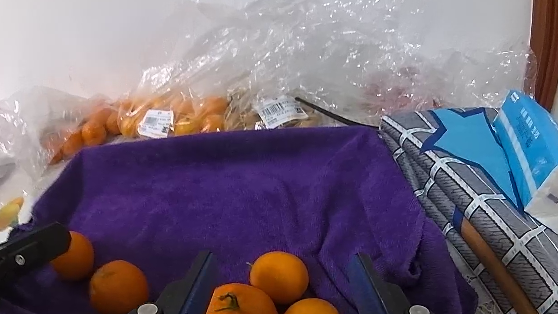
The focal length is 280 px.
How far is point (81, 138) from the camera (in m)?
0.333
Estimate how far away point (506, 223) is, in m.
0.136
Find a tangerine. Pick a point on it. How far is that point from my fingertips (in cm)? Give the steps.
Where the fingertips would meet: at (285, 263), depth ≈ 12.9 cm
Tangerine: at (279, 274), depth ≈ 14.8 cm
Ahead = object depth − fingertip depth = 14.8 − 12.9 = 1.9 cm
Right of the fingertips ≈ -0.3 cm
Down from the fingertips ≈ 1.2 cm
Straight-line distance = √(ahead² + right² + down²) = √(1.9² + (-0.3)² + 1.2²) = 2.3 cm
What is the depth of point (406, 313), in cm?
7.2
